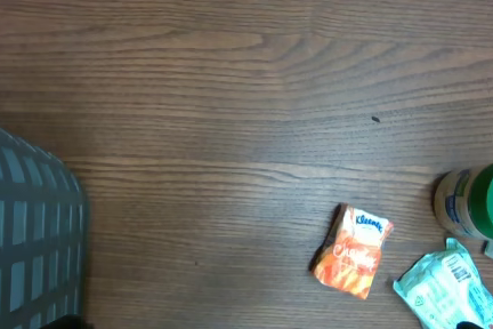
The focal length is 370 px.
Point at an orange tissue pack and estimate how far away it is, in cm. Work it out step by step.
Location: (348, 262)
Edges: (337, 288), (366, 212)
Apparent size = √((366 - 337)² + (288 - 212)²) = 81 px
Physical size ≈ 7.2 cm
Depth = focal length · physical size / apparent size = 370 · 7.2 / 81 = 32.9 cm
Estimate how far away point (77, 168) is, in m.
0.347
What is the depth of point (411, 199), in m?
0.361
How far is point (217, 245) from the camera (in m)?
0.353
